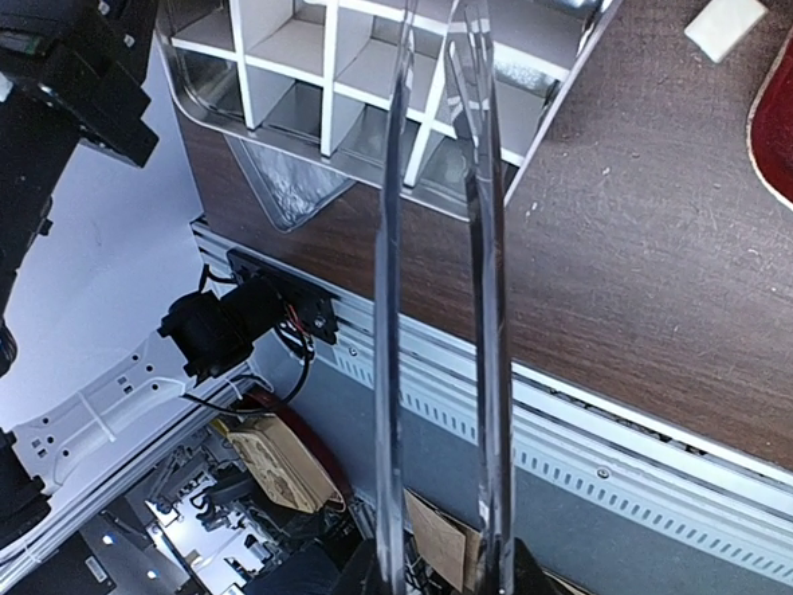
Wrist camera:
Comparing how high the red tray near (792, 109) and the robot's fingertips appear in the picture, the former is higher.
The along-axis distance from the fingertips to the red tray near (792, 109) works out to 96 mm.
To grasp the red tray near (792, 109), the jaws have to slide right.
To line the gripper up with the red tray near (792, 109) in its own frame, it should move 146 mm to the right and 110 mm up.
